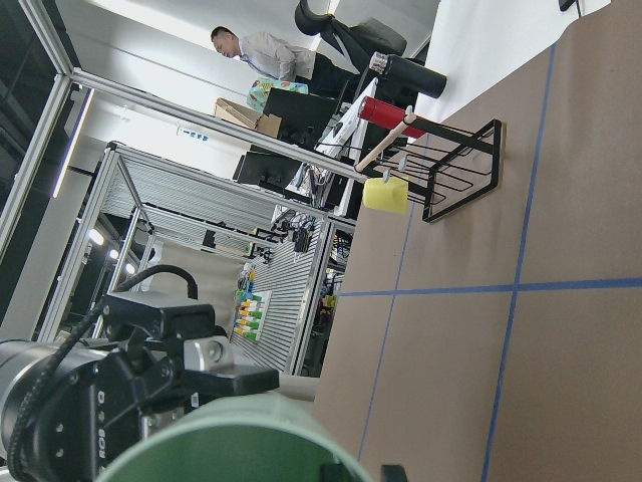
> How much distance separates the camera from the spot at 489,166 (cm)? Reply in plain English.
I'd say 80.9 centimeters.
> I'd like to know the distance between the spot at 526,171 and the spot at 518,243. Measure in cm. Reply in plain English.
Somewhere around 11.7 centimeters.
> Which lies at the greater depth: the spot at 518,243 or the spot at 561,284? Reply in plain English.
The spot at 518,243 is further away.
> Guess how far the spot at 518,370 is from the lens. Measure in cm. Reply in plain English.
Somewhere near 60.8 centimeters.
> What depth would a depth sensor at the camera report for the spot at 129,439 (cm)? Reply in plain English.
It's roughly 22.1 centimeters from the lens.
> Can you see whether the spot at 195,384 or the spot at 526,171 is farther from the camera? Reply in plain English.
I'd go with the spot at 526,171.
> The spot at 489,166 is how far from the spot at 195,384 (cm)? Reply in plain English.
roughly 73.4 centimeters
